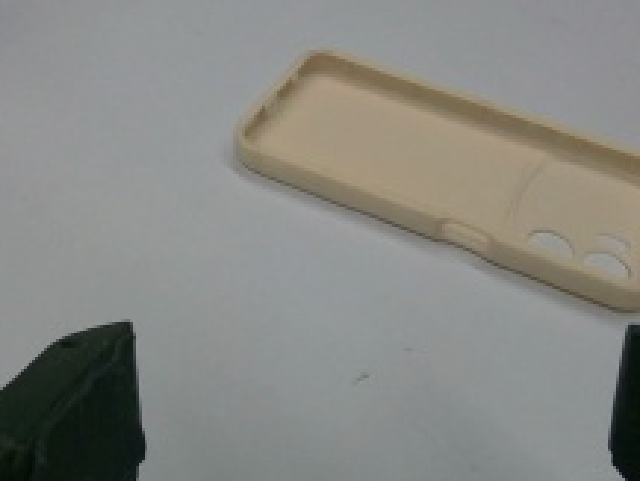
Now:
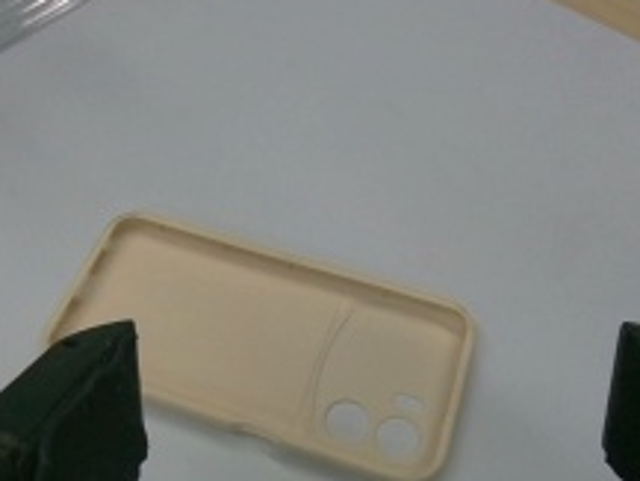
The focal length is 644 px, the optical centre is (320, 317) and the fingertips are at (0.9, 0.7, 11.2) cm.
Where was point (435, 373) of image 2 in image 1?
[638, 223]
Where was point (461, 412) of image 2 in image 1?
out of view
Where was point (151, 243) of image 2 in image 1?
[340, 83]
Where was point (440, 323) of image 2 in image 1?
out of view
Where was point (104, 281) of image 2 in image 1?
[292, 105]
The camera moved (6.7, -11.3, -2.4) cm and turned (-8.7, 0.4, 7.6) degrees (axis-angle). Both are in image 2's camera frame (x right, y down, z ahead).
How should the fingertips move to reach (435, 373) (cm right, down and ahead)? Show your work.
In image 1: (638, 223)
Lens distortion: small
Without the rotation = (638, 223) rotated by (8.7, -0.4, -7.6) degrees = (623, 78)
Shift in y = 78 - 373 = -295 px
Pixels from centre = 78 - 317 = -239 px
Depth = (focal length * move down - pixels from centre * move ahead) / shift = (644 * (-11.3) - (-239) * (-2.4)) / (-295) = (-7277.2 - 573.6) / (-295) = -7850.8 / (-295) = 26.6 cm
Right of the camera = (x - centre x) * depth / focal length = (435 - 320) * 26.6 / 644 = 4.8 cm
Down from the camera = (y - centre y) * depth / focal length = (373 - 317) * 26.6 / 644 = 2.3 cm
Offset = (right, down, depth) - fingertips = (4.8, 2.3, 26.6) - (0.9, 0.7, 11.2) = (3.9, 1.6, 15.4) cm
Would the fingertips close on that exact spot? no
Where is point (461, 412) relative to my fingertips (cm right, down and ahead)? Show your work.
In image 1: out of view, so can't triangulate
Depth by eye ≈ 25.5 cm
Right of the camera = (x - centre x) * depth / focal length = (461 - 320) * 25.5 / 644 = 5.6 cm
Down from the camera = (y - centre y) * depth / focal length = (412 - 317) * 25.5 / 644 = 3.8 cm
Offset = (right, down, depth) - fingertips = (5.6, 3.8, 25.5) - (0.9, 0.7, 11.2) = (4.7, 3.1, 14.3) cm
Would the fingertips close on that exact spot? no
